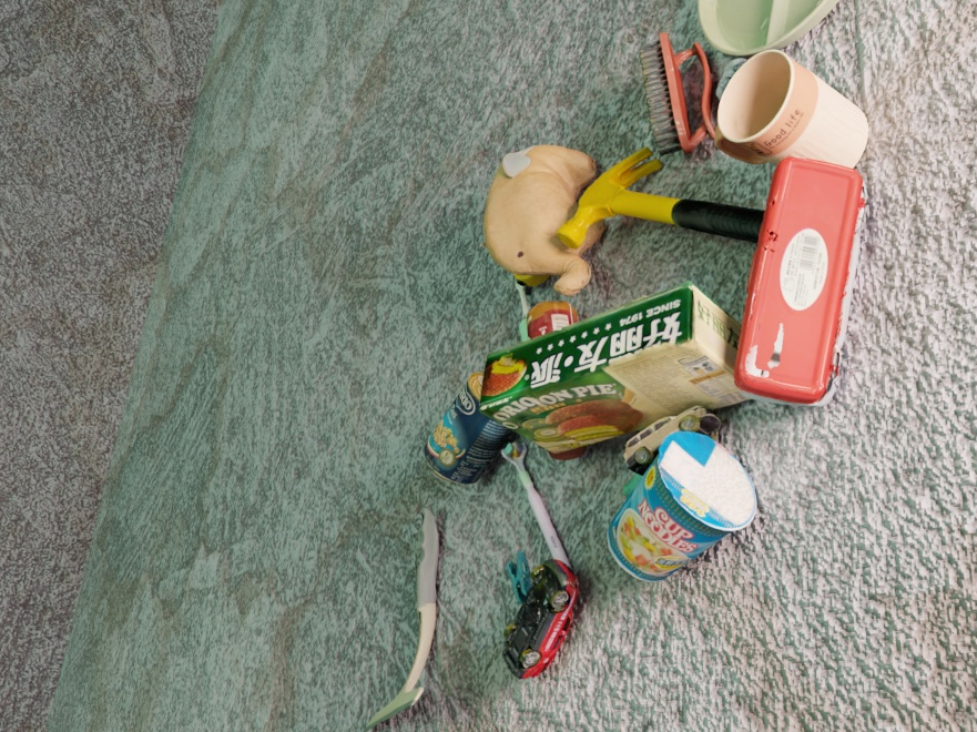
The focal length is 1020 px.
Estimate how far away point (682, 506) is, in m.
0.817
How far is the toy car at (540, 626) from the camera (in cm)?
99.1
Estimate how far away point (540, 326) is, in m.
1.048
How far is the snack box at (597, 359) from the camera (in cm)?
91.6
